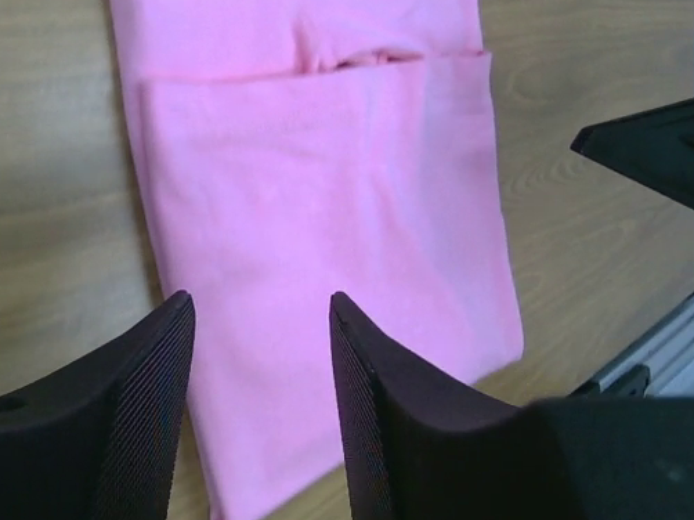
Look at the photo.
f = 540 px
How far in the gripper's pointing direction does the pink t-shirt located at (307, 147) lie beyond the fingertips? Use m. Answer: 0.117 meters.
How far to the left or right of where the gripper is pointing is the pink t-shirt located at (307, 147)? Use m. Answer: Right 0.019 meters.
